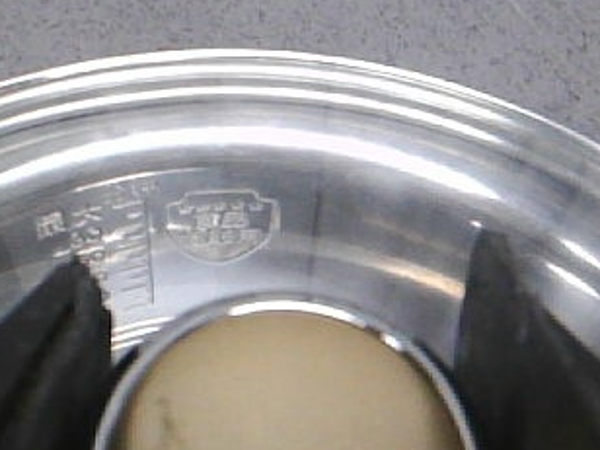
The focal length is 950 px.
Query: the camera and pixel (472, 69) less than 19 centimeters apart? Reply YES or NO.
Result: NO.
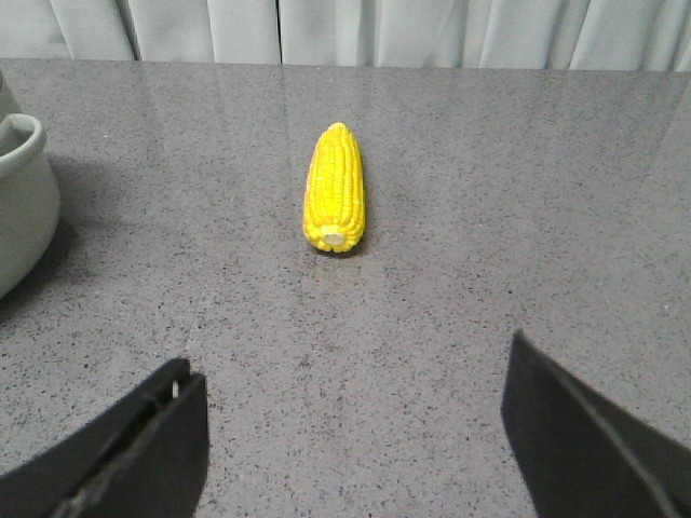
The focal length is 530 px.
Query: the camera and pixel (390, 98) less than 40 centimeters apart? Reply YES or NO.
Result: NO.
